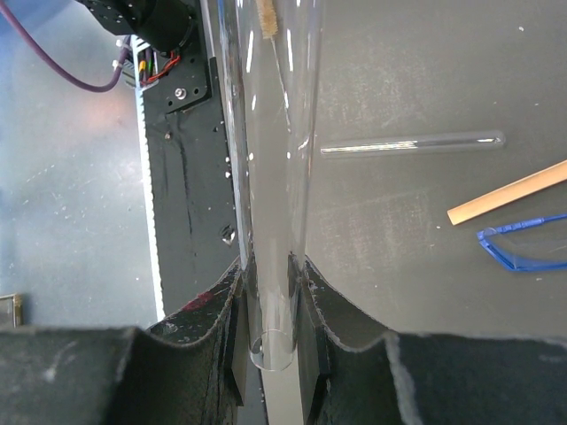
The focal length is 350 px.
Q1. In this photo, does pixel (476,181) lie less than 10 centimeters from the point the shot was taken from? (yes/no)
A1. No

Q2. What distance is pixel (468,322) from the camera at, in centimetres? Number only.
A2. 27.3

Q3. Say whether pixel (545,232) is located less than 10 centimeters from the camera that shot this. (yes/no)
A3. No

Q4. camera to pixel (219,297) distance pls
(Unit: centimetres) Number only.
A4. 9.5

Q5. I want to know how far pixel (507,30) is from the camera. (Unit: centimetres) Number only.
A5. 27.6

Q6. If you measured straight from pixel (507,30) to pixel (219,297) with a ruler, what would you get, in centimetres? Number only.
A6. 31.8

